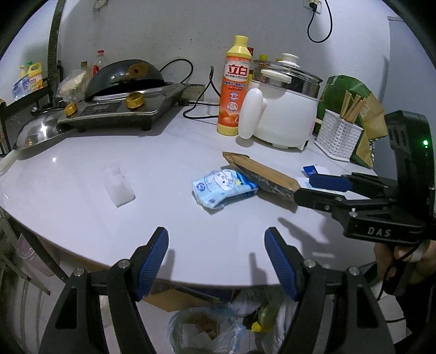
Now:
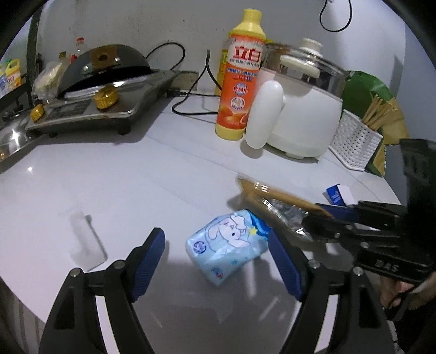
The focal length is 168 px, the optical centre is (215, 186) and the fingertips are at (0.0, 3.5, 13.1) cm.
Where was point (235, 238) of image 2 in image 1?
[225, 184]
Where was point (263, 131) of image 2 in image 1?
[249, 125]
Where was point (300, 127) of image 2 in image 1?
[280, 121]
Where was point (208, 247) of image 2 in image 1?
[206, 187]
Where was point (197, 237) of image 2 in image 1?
[199, 181]
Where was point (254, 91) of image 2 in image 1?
[243, 97]
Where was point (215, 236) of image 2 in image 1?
[211, 182]
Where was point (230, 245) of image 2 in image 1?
[221, 189]
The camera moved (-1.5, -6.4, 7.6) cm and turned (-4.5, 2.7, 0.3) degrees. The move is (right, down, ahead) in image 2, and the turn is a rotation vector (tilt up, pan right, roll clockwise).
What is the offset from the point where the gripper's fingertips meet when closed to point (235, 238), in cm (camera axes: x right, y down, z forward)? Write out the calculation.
In image 1: (225, 184)
Lens distortion: small
With the camera's turn undone = (225, 184) rotated by (4.5, -2.7, -0.3) degrees = (217, 171)
Parallax in y = 171 - 238 = -67 px
Pixels from centre = 171 - 186 = -15 px
Depth = (focal length × move down - pixels from centre × move ahead) / parallax = (168 × (-6.4) - (-15) × 7.6) / (-67) = (-1075.2 - (-114)) / (-67) = -961.2 / (-67) = 14.3 cm
Right of the camera ≈ 1.8 cm
Down from the camera ≈ 4.6 cm
Offset = (right, down, depth) - fingertips = (1.8, 4.6, 14.3) - (0.0, 3.5, 13.1) = (1.8, 1.1, 1.2) cm
Between the fingers? maybe
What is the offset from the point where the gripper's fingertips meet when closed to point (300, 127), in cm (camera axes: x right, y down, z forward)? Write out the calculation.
In image 1: (280, 121)
Lens distortion: too large to triangulate
Estimated depth ≈ 22.1 cm
Right of the camera ≈ 13.0 cm
Down from the camera ≈ -9.0 cm
Offset = (right, down, depth) - fingertips = (13.0, -9.0, 22.1) - (0.0, 3.5, 13.1) = (13.0, -12.5, 9.0) cm
Between the fingers? no
